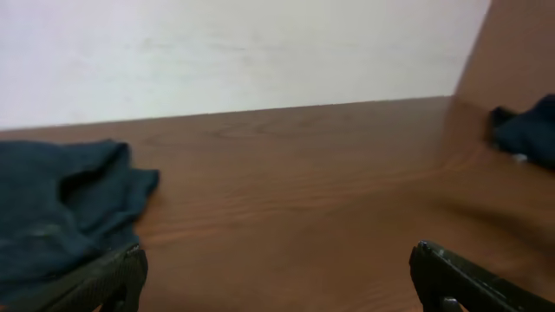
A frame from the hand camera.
est. distance the white wall at (243, 52) to pixel (62, 101) (millimetres):
347
est. distance pixel (426, 245) to pixel (457, 299) (millimetres):
17
est. distance pixel (401, 197) to pixel (381, 113) (millimetres):
375
est. distance pixel (110, 162) to pixel (529, 214) (millimetres):
618
the white wall at (243, 52) or pixel (401, 197) farther away:
white wall at (243, 52)
more remote of pixel (381, 113) and pixel (457, 299):
pixel (381, 113)
pixel (110, 162) depth (from camera) (millimetres):
359
pixel (62, 101) camera distance (millimetres):
492
